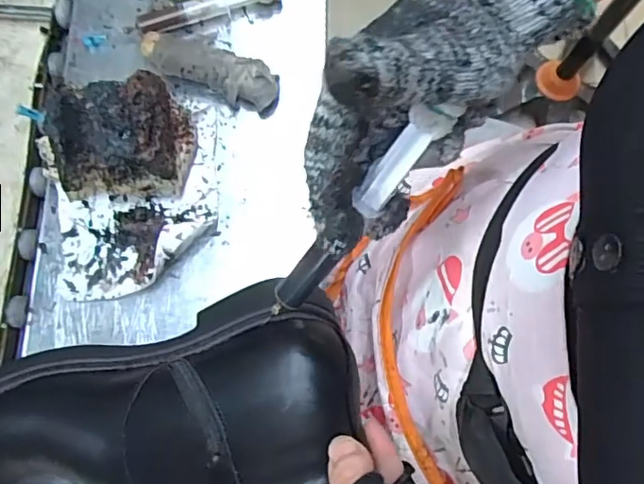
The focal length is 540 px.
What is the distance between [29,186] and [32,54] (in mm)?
132

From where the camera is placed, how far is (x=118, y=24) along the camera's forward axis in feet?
1.577

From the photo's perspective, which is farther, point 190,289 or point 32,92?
point 32,92

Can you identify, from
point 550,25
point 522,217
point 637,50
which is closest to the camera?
point 637,50

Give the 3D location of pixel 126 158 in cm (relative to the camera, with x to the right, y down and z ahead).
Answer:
(-13.9, -5.9, 38.4)

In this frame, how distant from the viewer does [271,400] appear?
0.938ft

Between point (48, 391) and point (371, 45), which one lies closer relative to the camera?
point (371, 45)

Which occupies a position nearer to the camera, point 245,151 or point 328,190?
point 328,190

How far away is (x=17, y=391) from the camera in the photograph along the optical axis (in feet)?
1.066

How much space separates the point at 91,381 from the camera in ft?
1.075

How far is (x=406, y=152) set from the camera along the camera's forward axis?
0.862 feet

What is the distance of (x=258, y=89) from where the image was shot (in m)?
0.453

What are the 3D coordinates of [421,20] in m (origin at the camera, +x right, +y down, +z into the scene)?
(0.042, -0.094, 0.230)

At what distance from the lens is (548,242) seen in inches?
9.90

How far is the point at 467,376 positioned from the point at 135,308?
0.262 metres

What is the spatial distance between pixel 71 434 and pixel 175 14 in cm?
34.6

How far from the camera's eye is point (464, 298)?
0.301 m

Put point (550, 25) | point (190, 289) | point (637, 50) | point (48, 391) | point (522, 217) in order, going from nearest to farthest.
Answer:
point (637, 50) < point (550, 25) < point (522, 217) < point (48, 391) < point (190, 289)

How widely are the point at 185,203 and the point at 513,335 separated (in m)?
0.283

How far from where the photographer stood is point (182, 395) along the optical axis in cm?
29.9

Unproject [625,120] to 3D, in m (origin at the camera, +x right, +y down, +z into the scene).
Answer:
(0.100, -0.040, 0.179)

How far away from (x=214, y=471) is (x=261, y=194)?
0.248 metres

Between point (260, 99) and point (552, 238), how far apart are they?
287mm
